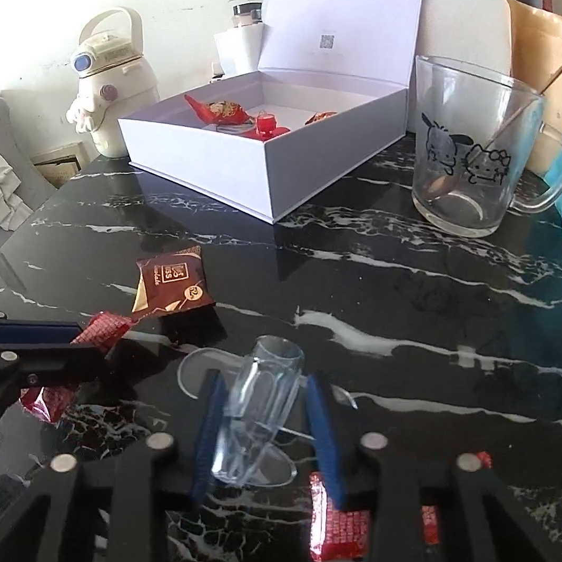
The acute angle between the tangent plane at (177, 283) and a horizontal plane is 10°.
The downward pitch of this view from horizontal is 46°.
